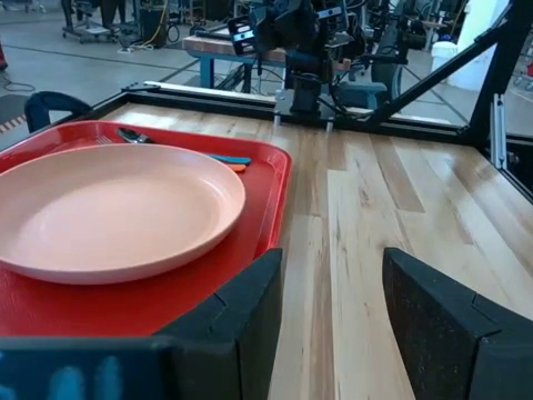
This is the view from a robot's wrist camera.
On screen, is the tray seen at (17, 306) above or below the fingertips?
below
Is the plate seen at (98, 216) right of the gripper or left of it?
left
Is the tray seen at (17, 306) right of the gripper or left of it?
left
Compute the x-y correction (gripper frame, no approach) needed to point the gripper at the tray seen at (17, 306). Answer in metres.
0.234 m left, 0.114 m down
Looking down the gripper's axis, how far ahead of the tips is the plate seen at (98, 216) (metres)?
0.257 m
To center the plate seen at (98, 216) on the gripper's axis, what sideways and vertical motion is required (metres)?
0.232 m left, 0.088 m down
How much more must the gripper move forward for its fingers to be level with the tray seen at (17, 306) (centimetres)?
13.5 cm
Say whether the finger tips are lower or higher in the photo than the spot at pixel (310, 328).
higher
